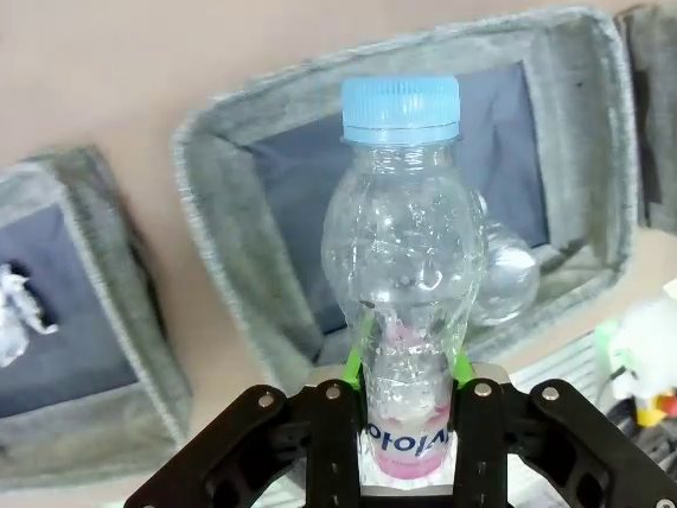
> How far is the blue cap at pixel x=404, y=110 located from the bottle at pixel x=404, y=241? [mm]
30 mm.
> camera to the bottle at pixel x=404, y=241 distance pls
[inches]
3.9 in.
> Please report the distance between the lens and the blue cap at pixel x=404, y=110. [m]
0.095 m.
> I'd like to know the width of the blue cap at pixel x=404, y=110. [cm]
1.5 cm.
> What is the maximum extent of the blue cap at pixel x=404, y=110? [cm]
2.8 cm.
